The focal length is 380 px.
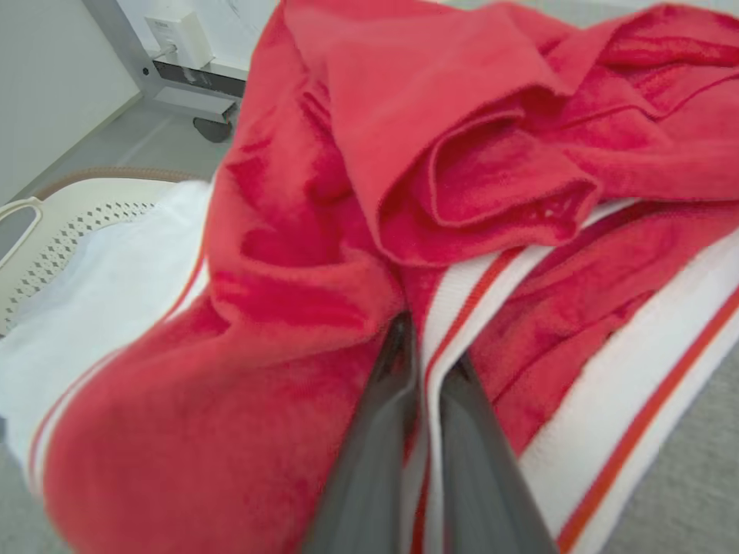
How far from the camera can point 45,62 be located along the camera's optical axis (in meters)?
0.61

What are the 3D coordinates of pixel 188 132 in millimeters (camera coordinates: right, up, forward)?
(-324, 260, 727)

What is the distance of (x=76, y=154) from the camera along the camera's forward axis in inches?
27.72

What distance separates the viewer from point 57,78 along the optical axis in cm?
62.9

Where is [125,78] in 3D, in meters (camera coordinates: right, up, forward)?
(-0.435, 0.356, 0.729)

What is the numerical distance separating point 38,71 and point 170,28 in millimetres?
215

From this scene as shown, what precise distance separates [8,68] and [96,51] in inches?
5.48

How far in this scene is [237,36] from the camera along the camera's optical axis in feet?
2.25

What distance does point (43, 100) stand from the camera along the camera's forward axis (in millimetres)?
623

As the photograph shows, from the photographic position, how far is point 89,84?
0.68m

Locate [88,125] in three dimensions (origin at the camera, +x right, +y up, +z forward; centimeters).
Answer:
(-47.8, 25.9, 69.8)

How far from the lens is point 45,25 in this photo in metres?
0.59

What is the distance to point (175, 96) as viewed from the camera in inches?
27.74

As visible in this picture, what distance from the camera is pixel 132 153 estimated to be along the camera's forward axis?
709 mm
